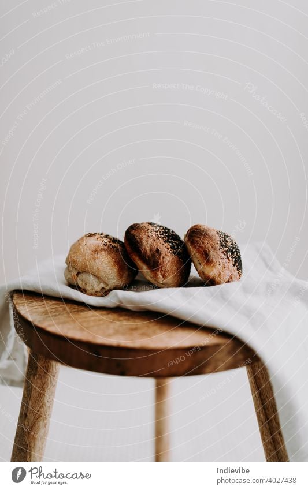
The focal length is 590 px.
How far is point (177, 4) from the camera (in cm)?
84.0
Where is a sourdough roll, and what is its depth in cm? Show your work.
Pixel: (99, 264)
Edge pixels: (65, 261), (136, 271)
Apparent span = sqrt((136 - 65)^2 + (271 - 261)^2) = 72 px
True span: about 9.1 cm
Distance = focal length * true span / apparent span = 590 * 9.1 / 72 = 74.6 cm
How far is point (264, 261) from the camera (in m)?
0.893
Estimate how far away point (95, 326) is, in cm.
67.3
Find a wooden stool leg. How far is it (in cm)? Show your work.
Pixel: (35, 408)
Edge pixels: (26, 460), (43, 356)
Apparent span = sqrt((43 - 26)^2 + (460 - 356)^2) = 105 px
True span: about 13.4 cm
Distance = focal length * true span / apparent span = 590 * 13.4 / 105 = 75.3 cm
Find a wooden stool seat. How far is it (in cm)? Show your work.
Pixel: (125, 358)
Edge pixels: (28, 346), (268, 381)
Apparent span = sqrt((268 - 28)^2 + (381 - 346)^2) = 243 px
True span: about 28.0 cm
Distance = focal length * true span / apparent span = 590 * 28.0 / 243 = 68.0 cm
